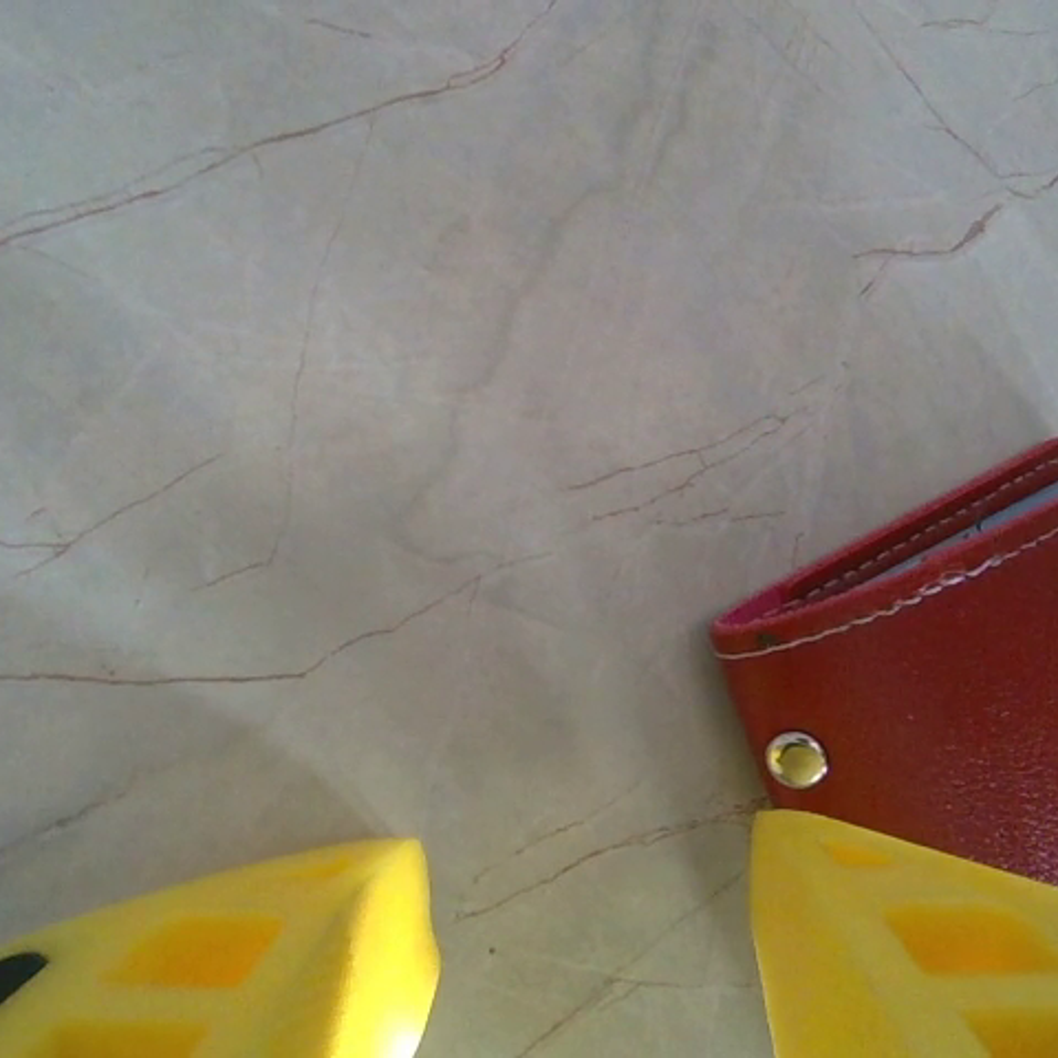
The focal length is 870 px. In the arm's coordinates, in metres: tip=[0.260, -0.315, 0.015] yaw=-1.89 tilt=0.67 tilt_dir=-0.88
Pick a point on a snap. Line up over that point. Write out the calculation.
Snap: pixel (796, 761)
Going straight down, the gripper lands at: (558, 844)
Gap right in the picture ≈ 0.025 m
Gap up in the picture ≈ 0.009 m
Picture right, in the arm's axes = (cos(yaw), sin(yaw)) = (cos(-1.89), sin(-1.89)) = (-0.314, -0.949)
Picture up, in the arm's axes = (-sin(yaw), cos(yaw)) = (0.949, -0.314)
Move = gap right · picture right + gap up · picture up = 0.025 · (-0.314, -0.949) + 0.009 · (0.949, -0.314) = (0.001, -0.027) m
New position = tip + move = (0.260, -0.315) + (0.001, -0.027) = (0.261, -0.342) m
Distance to move = √(0.001² + (-0.027)²) = 0.027 m
Lined up before moving (within 0.02 m)? 0.027 ≥ 0.02, so no
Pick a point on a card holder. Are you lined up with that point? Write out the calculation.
Card holder: pixel (1028, 664)
Going straight down, the gripper lands at: (558, 844)
Gap right in the picture ≈ 0.053 m
Gap up in the picture ≈ 0.020 m
Picture right, in the arm's axes = (cos(yaw), sin(yaw)) = (cos(-1.89), sin(-1.89)) = (-0.314, -0.949)
Picture up, in the arm's axes = (-sin(yaw), cos(yaw)) = (0.949, -0.314)
Move = gap right · picture right + gap up · picture up = 0.053 · (-0.314, -0.949) + 0.020 · (0.949, -0.314) = (0.002, -0.057) m
New position = tip + move = (0.260, -0.315) + (0.002, -0.057) = (0.262, -0.372) m
Distance to move = √(0.002² + (-0.057)²) = 0.057 m
Lined up (within 0.02 m)? 0.057 ≥ 0.02, so no
